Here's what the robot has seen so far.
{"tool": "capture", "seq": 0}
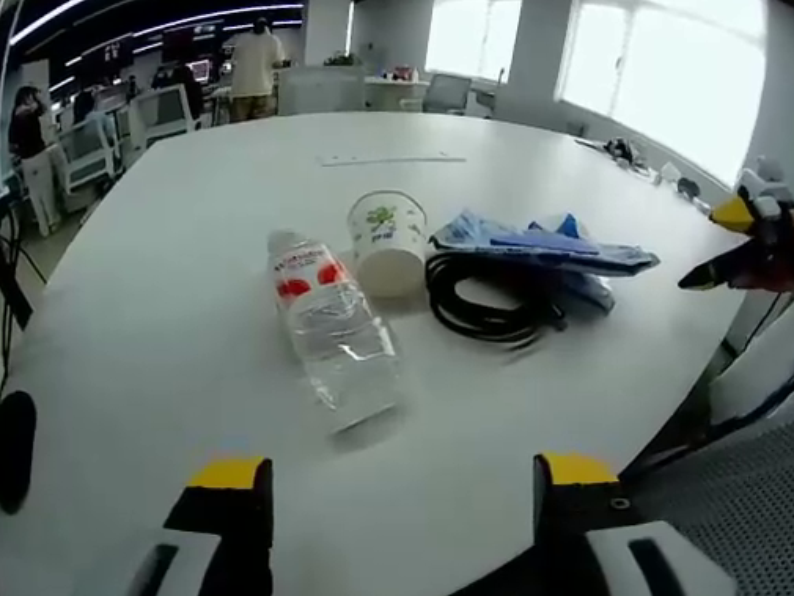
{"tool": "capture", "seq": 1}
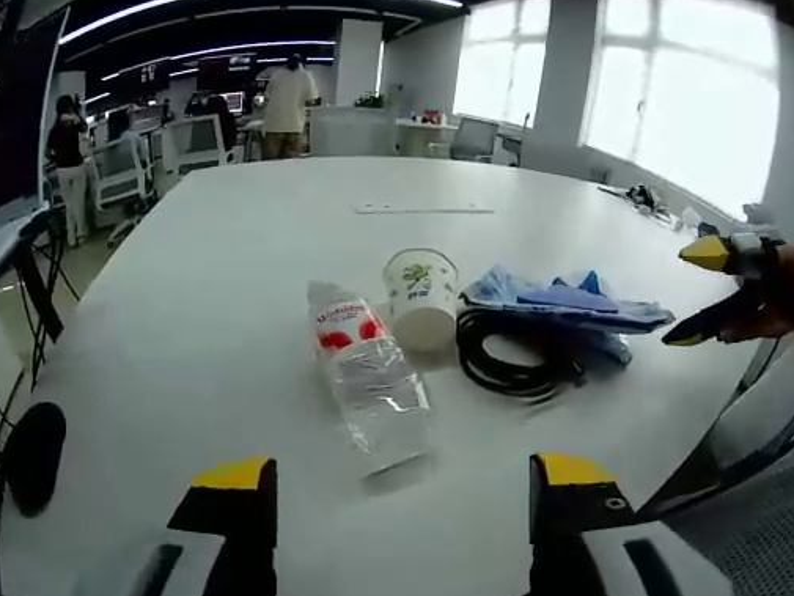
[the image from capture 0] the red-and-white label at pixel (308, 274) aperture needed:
43 mm.
